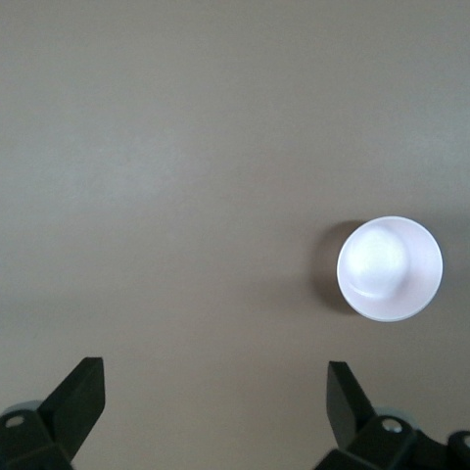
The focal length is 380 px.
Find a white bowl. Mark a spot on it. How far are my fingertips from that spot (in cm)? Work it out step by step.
Where the fingertips would meet: at (216, 382), depth ≈ 16.4 cm
White bowl: at (390, 263), depth ≈ 47.0 cm
Ahead = object depth - fingertip depth = 47.0 - 16.4 = 30.6 cm
Right of the fingertips ≈ 19.7 cm
Down from the fingertips ≈ -3.2 cm
Total distance = sqrt(ahead^2 + right^2 + down^2) = sqrt(30.6^2 + 19.7^2 + (-3.2)^2) = 36.5 cm
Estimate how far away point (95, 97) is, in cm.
46.1
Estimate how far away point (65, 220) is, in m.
0.48
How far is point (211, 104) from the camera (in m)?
0.46
